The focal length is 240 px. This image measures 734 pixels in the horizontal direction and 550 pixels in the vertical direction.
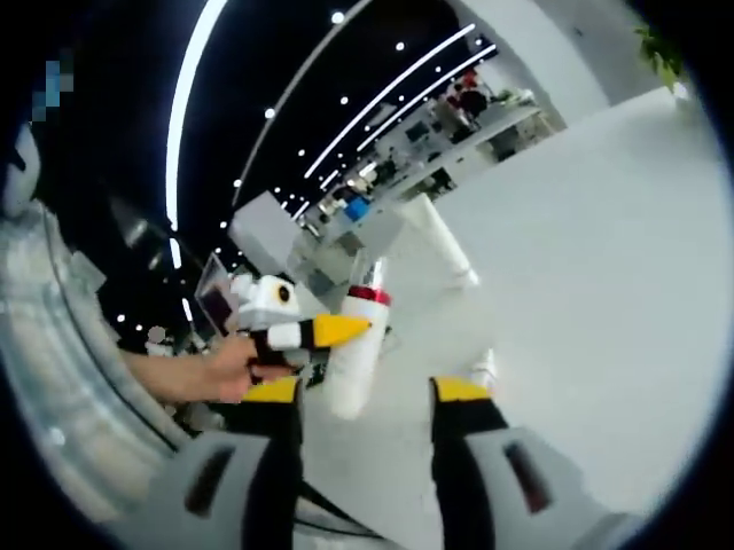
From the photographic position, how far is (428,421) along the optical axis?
243 mm

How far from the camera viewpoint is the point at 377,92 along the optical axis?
3.926 meters

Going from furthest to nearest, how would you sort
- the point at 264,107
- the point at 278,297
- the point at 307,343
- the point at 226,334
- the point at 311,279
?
the point at 311,279
the point at 264,107
the point at 226,334
the point at 278,297
the point at 307,343

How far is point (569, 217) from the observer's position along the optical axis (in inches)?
12.13

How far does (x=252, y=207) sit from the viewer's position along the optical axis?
443.0 centimetres

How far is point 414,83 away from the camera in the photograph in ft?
14.246

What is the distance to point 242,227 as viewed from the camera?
4308 millimetres

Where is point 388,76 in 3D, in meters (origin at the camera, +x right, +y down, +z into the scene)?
(0.408, -3.822, 3.474)

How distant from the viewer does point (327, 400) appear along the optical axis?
202 millimetres

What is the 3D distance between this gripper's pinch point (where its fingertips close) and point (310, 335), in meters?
0.093

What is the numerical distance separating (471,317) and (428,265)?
0.898 feet

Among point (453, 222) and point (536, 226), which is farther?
point (453, 222)

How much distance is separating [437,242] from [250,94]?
3035mm

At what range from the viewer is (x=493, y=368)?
0.232 meters

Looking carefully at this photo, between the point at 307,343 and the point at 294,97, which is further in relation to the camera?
the point at 294,97

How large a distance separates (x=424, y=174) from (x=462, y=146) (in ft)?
1.932

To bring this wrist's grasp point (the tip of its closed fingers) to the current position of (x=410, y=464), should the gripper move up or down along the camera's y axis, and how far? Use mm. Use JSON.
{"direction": "down", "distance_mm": 160}

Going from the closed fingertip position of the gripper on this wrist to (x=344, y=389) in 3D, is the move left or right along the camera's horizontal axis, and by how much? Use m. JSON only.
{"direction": "left", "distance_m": 0.032}

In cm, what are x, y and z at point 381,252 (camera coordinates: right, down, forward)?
(19.1, -27.7, 322.6)

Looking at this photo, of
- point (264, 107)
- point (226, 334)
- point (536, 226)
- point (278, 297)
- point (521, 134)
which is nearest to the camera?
point (278, 297)

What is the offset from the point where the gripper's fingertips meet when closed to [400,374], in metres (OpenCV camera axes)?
(0.041, 0.103, 0.223)

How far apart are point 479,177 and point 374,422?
0.997 metres

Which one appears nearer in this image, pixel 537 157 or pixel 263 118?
pixel 537 157

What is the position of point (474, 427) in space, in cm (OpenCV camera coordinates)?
(3.6, 5.2, 6.2)

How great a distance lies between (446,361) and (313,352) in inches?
7.35

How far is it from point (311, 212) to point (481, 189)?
540.7 cm

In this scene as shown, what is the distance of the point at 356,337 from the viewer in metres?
0.200
